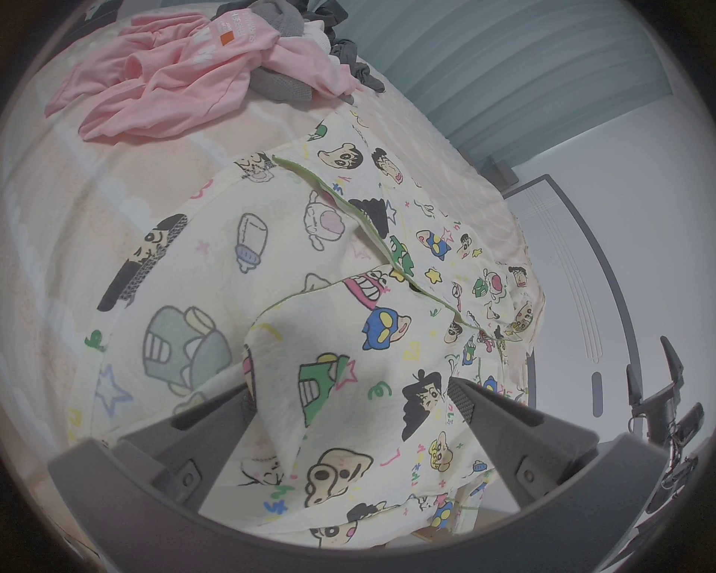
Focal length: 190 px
Who's farther from the camera here, the spot at x=459, y=421 or the spot at x=435, y=151? Answer: The spot at x=435, y=151.
How far from the spot at x=518, y=198 is the spot at x=282, y=246, in cm? Answer: 146 centimetres.
Please compare the spot at x=406, y=354 and the spot at x=282, y=246 and say which is nearer to the camera. Answer: The spot at x=282, y=246.
